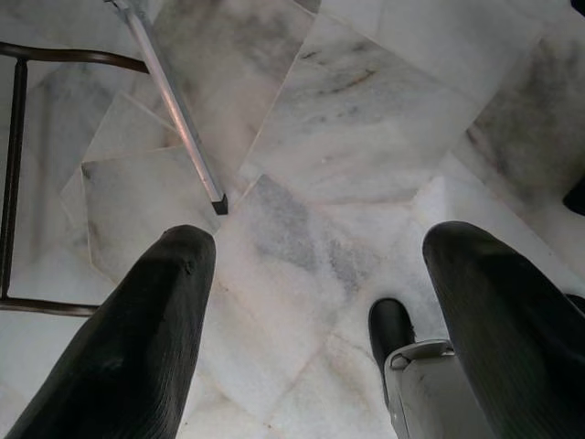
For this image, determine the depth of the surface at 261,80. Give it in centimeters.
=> about 70.8 centimeters
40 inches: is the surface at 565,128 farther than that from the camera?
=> nope
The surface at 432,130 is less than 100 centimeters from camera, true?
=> yep
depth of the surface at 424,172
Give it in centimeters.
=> about 64.6 centimeters
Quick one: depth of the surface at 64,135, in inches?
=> about 30.2 inches
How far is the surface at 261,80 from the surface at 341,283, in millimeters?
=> about 410 millimeters
